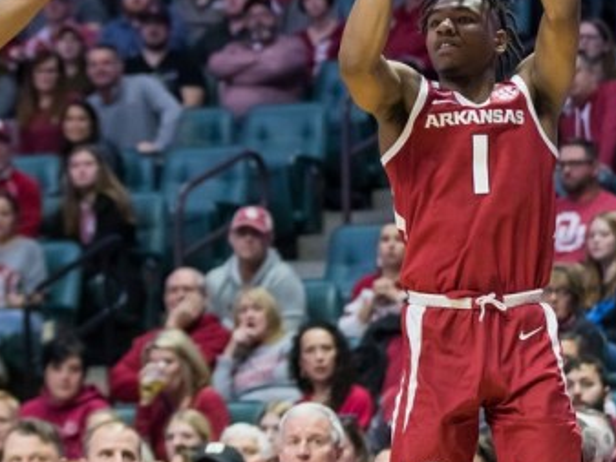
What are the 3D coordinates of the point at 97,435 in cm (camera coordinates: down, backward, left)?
(77, -915, 79)

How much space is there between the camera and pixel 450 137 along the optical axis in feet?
21.3

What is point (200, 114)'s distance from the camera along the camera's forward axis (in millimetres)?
15010

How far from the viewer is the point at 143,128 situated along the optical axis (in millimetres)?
15044

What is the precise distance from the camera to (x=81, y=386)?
12.2 meters

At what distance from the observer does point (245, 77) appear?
15.1m

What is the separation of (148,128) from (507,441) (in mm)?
8850

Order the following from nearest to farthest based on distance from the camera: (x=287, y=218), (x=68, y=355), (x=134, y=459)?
1. (x=134, y=459)
2. (x=68, y=355)
3. (x=287, y=218)

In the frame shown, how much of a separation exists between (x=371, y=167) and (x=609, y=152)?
5.82 ft

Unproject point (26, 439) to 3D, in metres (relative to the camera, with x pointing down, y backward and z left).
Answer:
(0.86, -9.99, 1.16)

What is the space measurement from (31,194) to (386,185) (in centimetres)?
219

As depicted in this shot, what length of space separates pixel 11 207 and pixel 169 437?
333cm

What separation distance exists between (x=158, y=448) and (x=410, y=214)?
5.38 meters

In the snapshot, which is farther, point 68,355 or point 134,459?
point 68,355

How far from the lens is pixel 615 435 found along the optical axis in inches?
368

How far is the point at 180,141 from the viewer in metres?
15.0

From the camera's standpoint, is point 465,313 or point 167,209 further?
point 167,209

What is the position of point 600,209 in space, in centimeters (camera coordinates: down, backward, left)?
(-11, -1241, -149)

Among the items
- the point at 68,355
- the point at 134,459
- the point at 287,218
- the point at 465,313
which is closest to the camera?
the point at 465,313

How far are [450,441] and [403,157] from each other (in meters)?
0.77

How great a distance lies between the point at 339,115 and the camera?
14756 millimetres

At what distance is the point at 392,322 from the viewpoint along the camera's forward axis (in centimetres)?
1202

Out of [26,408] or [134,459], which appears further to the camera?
[26,408]
